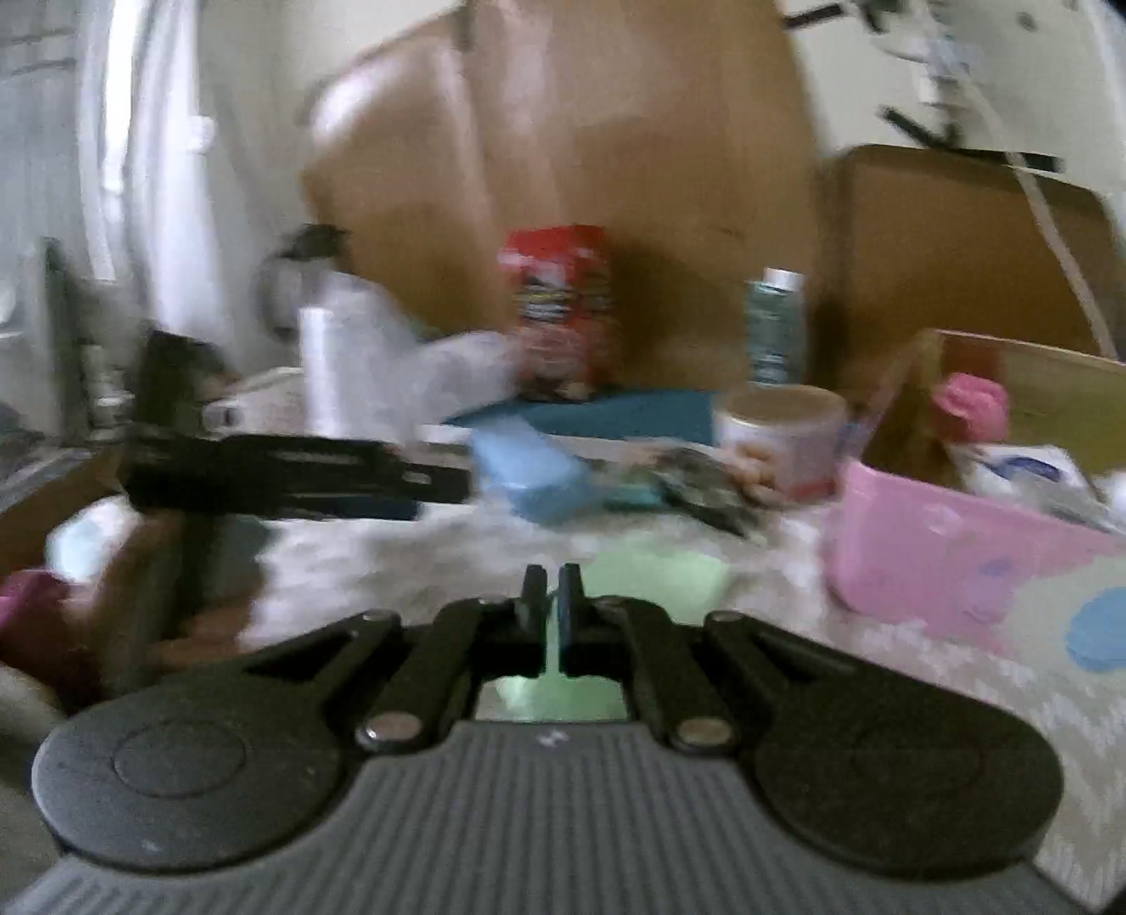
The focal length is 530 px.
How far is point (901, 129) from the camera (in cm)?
37.5
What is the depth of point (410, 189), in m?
0.686
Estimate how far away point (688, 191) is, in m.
0.515
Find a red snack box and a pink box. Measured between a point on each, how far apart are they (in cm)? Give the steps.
Red snack box: at (557, 271), depth ≈ 51.8 cm
Pink box: at (913, 547), depth ≈ 17.4 cm
Gap across the image ≈ 26.5 cm
Depth gap = 51.8 - 17.4 = 34.4 cm
Total distance = √(gap across the image² + depth gap²) = √(26.5² + 34.4²) = 43.4 cm
